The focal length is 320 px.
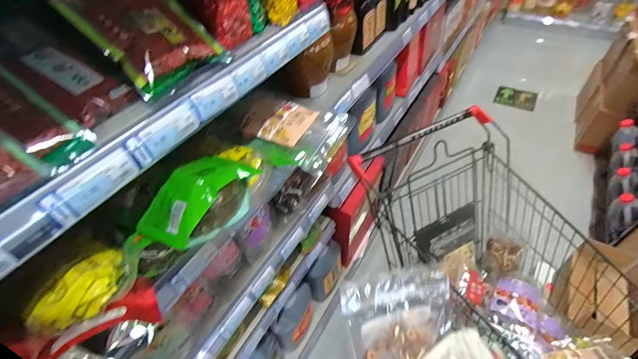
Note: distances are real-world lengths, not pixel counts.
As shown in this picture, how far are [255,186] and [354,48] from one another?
648 millimetres

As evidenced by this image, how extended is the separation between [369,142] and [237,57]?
0.88 meters

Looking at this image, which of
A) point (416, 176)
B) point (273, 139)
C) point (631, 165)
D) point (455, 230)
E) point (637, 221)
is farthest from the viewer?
point (631, 165)

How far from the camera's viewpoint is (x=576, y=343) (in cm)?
82.6

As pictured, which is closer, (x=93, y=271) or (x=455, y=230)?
(x=93, y=271)

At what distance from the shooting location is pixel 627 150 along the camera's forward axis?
1690 millimetres

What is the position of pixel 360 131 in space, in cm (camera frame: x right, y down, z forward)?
(15.0, -17.1, 115.3)

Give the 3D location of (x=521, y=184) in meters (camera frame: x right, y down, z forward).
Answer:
(0.601, 0.014, 0.951)

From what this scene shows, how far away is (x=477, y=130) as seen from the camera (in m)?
0.99

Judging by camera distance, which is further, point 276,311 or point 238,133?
point 276,311

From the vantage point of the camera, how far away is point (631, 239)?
1333 millimetres

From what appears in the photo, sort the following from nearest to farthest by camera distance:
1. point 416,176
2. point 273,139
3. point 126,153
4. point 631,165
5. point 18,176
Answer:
point 18,176
point 126,153
point 273,139
point 416,176
point 631,165

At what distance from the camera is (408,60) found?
1.45 m

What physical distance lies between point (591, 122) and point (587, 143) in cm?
14.3

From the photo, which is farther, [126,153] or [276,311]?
[276,311]

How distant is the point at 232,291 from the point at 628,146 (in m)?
2.13

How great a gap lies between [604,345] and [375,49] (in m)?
1.02

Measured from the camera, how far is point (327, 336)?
131.3 cm

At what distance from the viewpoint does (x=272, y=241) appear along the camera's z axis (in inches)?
33.42

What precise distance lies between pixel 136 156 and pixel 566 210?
2.64m

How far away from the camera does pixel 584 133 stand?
218.4cm

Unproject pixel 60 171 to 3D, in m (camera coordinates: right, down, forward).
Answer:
(-0.266, -0.008, 0.330)

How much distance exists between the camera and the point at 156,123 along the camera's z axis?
39.9cm
